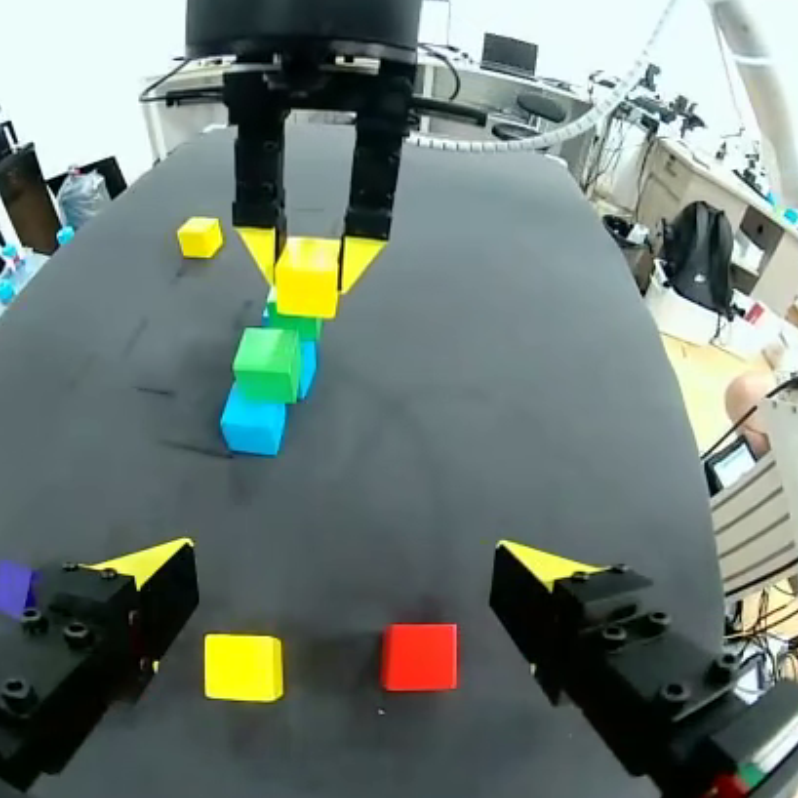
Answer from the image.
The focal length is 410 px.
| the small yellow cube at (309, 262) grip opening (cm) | 3.0 |
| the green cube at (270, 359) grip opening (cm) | 3.4 |
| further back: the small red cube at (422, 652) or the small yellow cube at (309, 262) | small yellow cube |
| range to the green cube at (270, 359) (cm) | 20.7 |
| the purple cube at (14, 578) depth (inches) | 6.0 |
